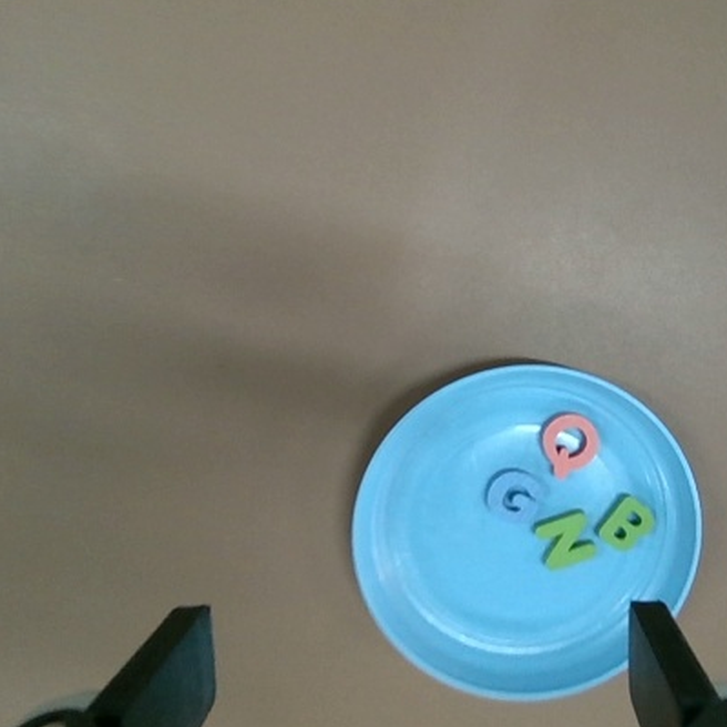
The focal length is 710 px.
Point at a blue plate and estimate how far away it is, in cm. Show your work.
Location: (465, 593)
Endpoints: (407, 656), (643, 404)
Size in the image = √((643 - 407)² + (656 - 404)²) = 345 px
Physical size ≈ 19.9 cm
Distance = focal length · physical size / size in the image = 710 · 19.9 / 345 = 41.0 cm
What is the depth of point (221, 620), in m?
0.424
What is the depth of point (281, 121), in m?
0.391
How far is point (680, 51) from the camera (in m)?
0.394
